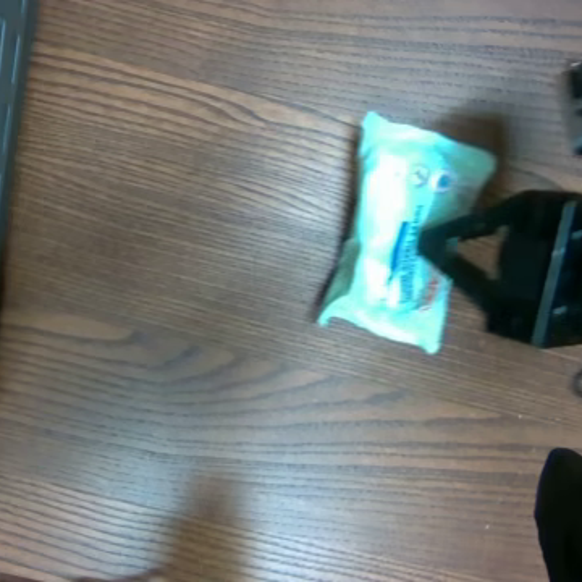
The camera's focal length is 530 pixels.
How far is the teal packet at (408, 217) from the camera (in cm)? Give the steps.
Real size ≈ 12.5 cm
Opposite edges: (378, 334), (431, 132)
Apparent size = √((431 − 378)² + (334 − 132)²) = 209 px
Distance = focal length × real size ÷ apparent size = 530 × 12.5 ÷ 209 = 31.7 cm
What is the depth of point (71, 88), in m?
0.323
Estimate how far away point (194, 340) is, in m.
0.348
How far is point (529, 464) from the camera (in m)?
0.363
